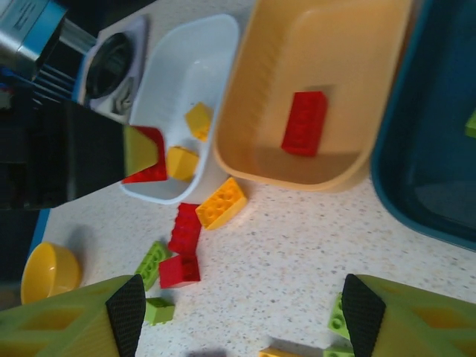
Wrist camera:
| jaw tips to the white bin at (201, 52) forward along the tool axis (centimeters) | 41 |
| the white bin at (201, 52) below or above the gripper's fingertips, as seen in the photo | above |
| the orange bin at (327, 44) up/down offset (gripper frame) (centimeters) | up by 7 |
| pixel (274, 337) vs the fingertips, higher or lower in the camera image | lower |
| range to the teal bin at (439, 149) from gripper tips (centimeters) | 24 |
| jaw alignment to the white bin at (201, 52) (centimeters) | left by 6 and up by 5 |
